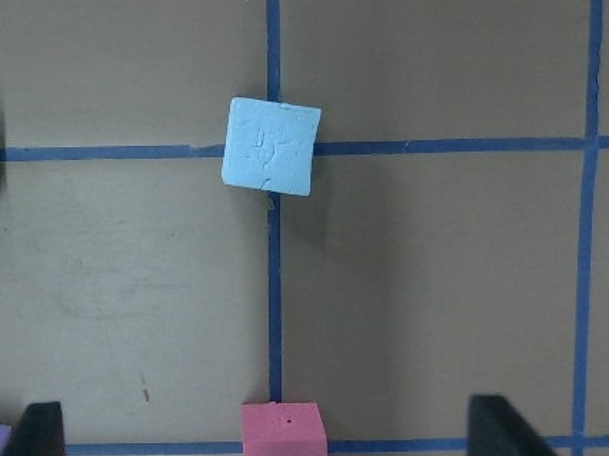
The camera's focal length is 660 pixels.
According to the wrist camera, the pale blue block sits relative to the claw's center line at 50 mm up.
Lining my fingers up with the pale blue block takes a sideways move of 26 mm right.
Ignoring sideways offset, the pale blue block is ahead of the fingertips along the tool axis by 293 mm.
